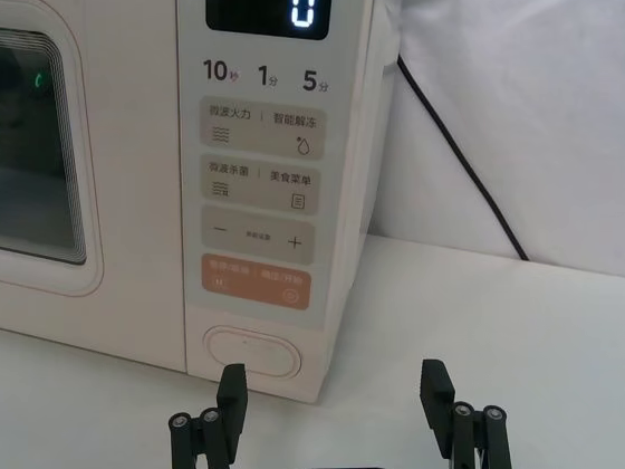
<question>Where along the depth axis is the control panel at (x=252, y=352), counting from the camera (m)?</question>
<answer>approx. 0.244 metres</answer>
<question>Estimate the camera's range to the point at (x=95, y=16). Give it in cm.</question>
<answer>approx. 19.0 centimetres</answer>
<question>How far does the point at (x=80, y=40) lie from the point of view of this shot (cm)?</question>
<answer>approx. 19.6 centimetres</answer>
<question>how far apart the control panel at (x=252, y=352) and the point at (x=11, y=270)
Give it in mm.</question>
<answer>approx. 158 millimetres</answer>
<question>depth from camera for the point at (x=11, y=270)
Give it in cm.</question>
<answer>approx. 26.5 centimetres</answer>
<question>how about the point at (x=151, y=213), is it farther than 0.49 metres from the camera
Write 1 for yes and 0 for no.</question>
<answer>0</answer>
